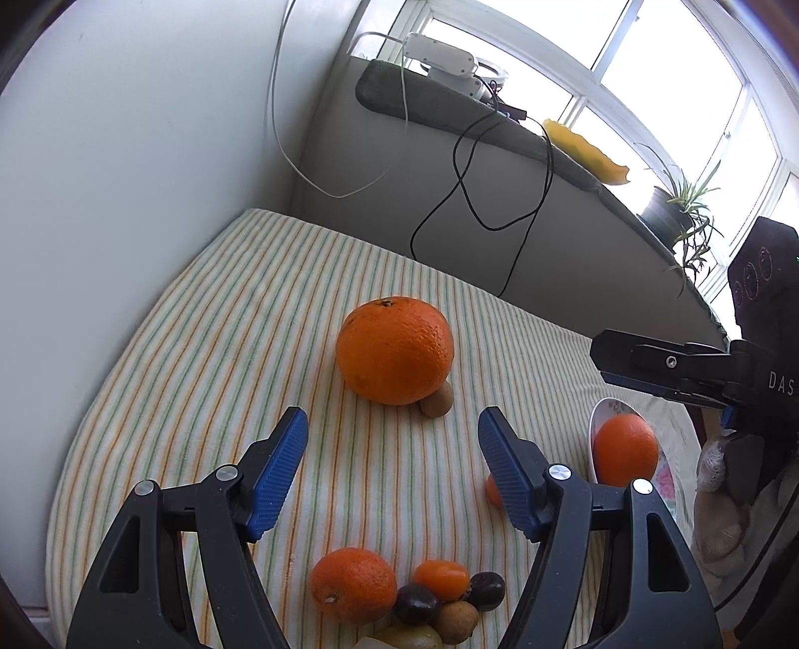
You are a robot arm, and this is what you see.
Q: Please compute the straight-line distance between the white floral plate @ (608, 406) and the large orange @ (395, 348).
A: Approx. 0.238 m.
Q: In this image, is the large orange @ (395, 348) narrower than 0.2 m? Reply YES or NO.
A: YES.
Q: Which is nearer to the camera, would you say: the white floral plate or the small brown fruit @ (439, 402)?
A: The small brown fruit.
